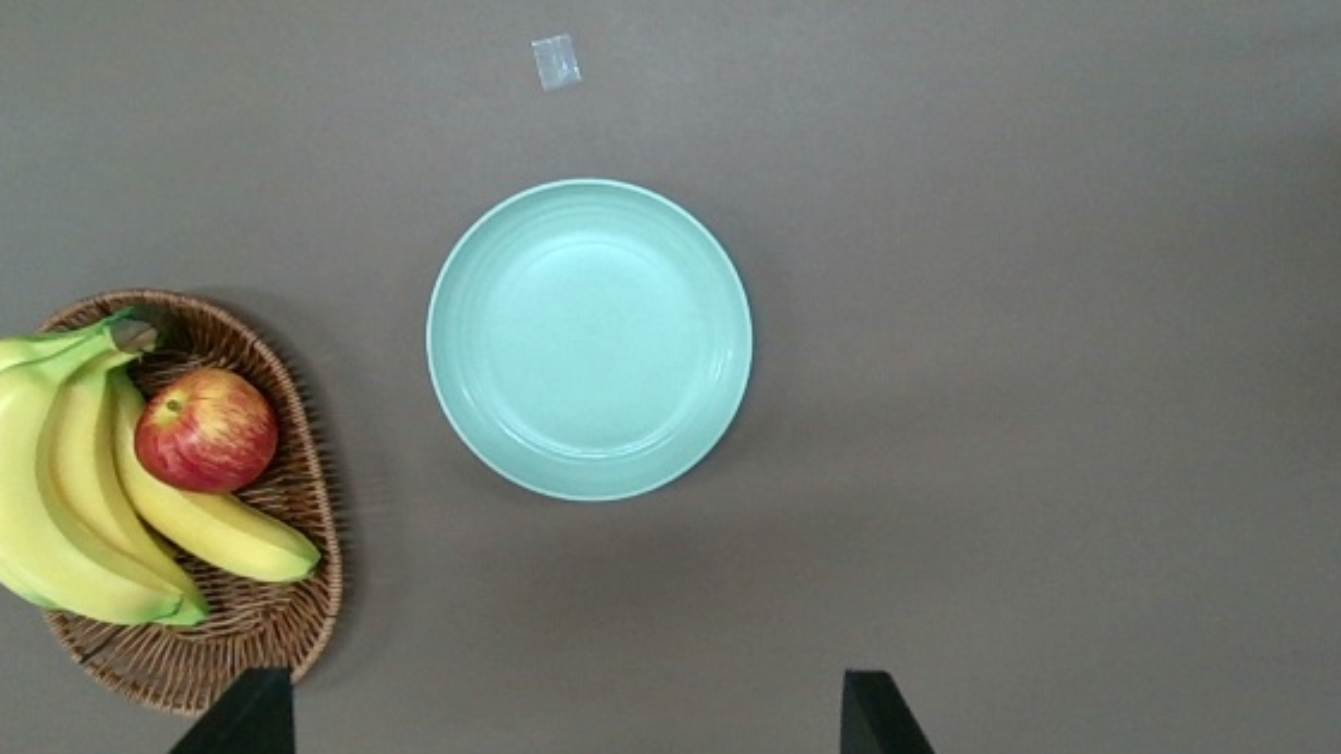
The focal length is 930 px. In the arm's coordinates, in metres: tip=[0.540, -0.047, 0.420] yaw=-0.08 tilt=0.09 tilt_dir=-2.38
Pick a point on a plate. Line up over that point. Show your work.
Plate: pixel (587, 326)
Where the gripper would land: (654, 333)
Error right in the picture ~ -0.042 m
Error up in the picture ~ 0.005 m
Picture right, in the arm's axes = (cos(yaw), sin(yaw)) = (cos(-0.08), sin(-0.08)) = (0.997, -0.080)
Picture up, in the arm's axes = (-sin(yaw), cos(yaw)) = (0.080, 0.997)
Move = error right * picture right + error up * picture up = -0.042 * (0.997, -0.080) + 0.005 * (0.080, 0.997) = (-0.041, 0.008) m
New position = tip + move = (0.540, -0.047) + (-0.041, 0.008) = (0.499, -0.039) m
Length of the move = sqrt((-0.041)**2 + 0.008**2) = 0.042 m
Lined up to begin with (within 0.02 m)? 0.042 >= 0.02, so no
